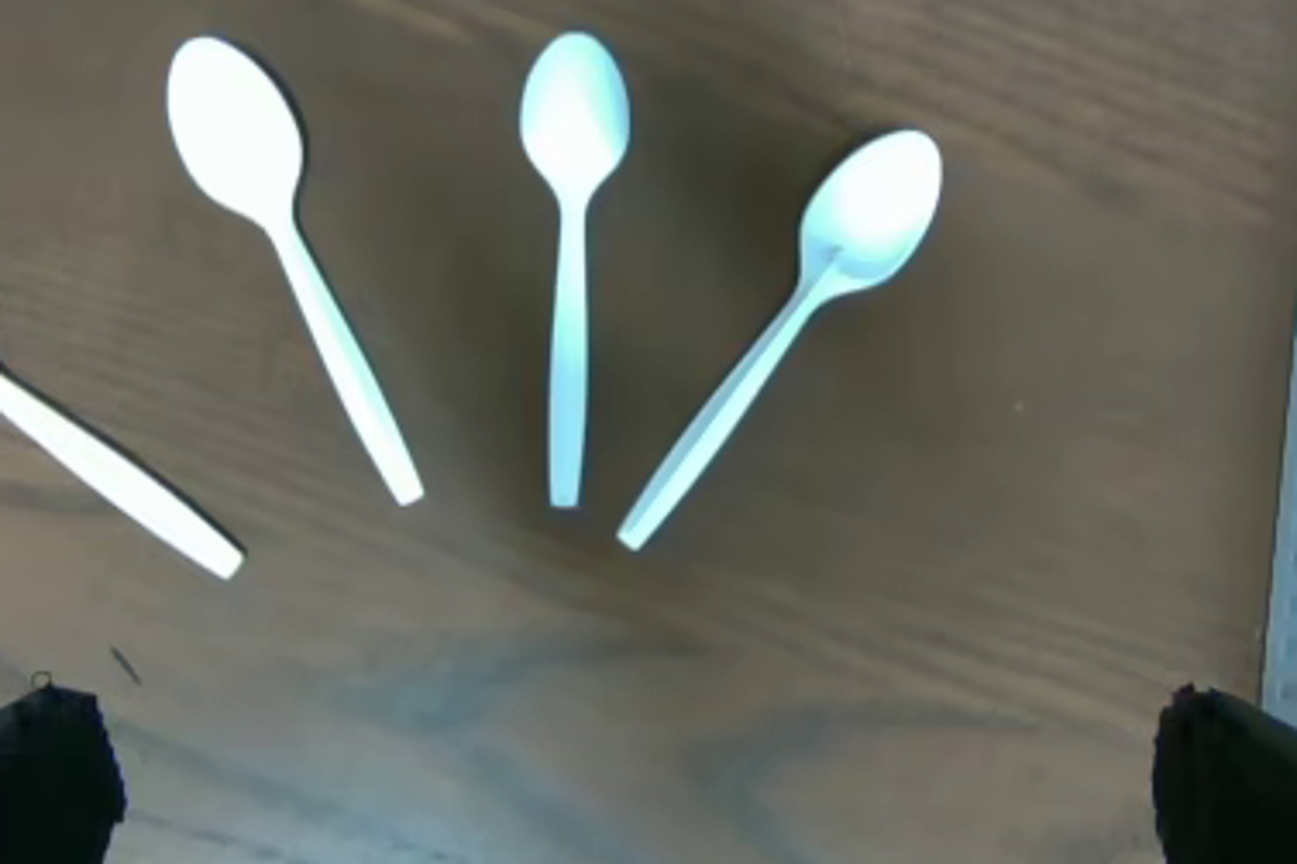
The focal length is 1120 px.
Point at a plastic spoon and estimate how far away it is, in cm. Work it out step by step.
Pixel: (235, 125)
Edges: (190, 41), (417, 497)
Span in the image = √((417 − 190)² + (497 − 41)²) = 509 px
Actual span ≈ 17.0 cm
Distance = focal length × actual span ÷ span in the image = 1120 × 17.0 ÷ 509 = 37.4 cm
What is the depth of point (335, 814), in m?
0.321
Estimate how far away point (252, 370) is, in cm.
35.5
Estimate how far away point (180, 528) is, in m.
0.337
